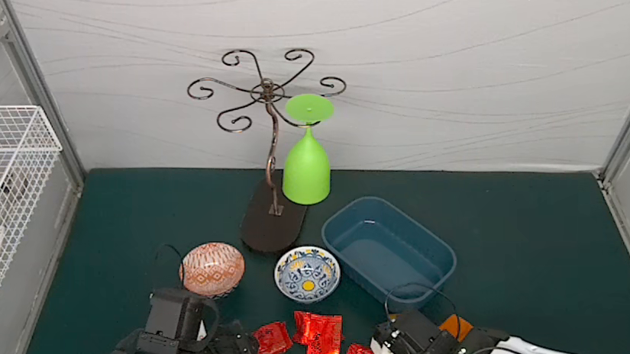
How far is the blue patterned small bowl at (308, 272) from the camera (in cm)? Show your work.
Opposite edges: (273, 272), (342, 272)
True span ≈ 12.8 cm
Span in the image = 342 - 273 = 69 px
Focal length ≈ 560 px
Distance from the camera = focal length · true span / span in the image = 560 · 12.8 / 69 = 103.9 cm
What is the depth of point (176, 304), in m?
0.65
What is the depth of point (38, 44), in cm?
101.5
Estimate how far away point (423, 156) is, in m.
1.23
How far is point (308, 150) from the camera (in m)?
0.91
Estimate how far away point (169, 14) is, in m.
0.99
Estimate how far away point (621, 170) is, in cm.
123.8
